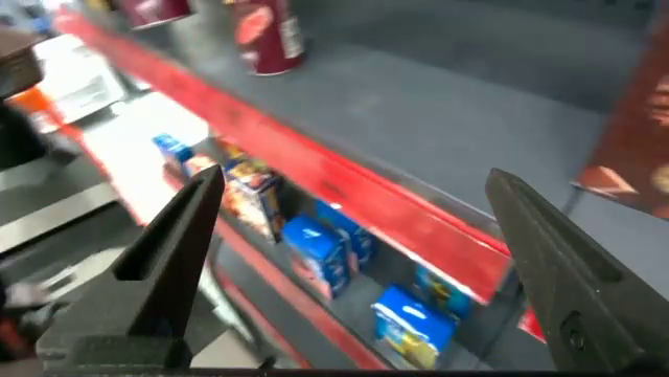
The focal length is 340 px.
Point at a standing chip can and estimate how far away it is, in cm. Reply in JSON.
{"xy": [270, 38], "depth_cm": 31.7}
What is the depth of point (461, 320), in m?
0.52
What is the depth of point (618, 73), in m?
0.26
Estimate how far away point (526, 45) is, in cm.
30.8
